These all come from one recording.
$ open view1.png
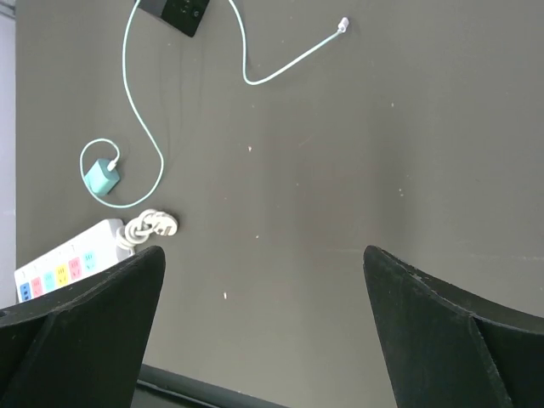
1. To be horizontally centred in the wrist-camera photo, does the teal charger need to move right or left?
right
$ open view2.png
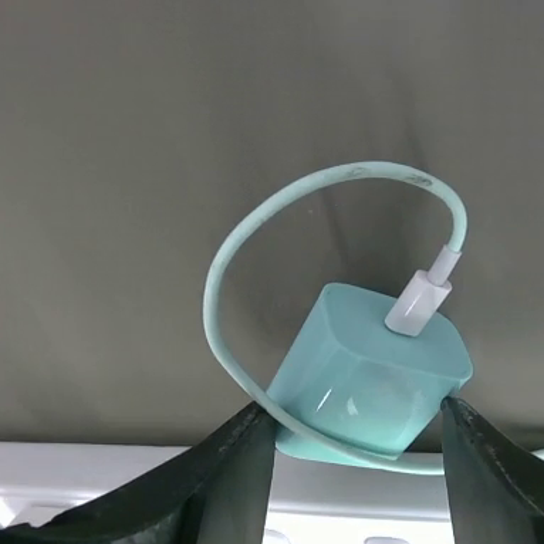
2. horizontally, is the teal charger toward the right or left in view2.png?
right
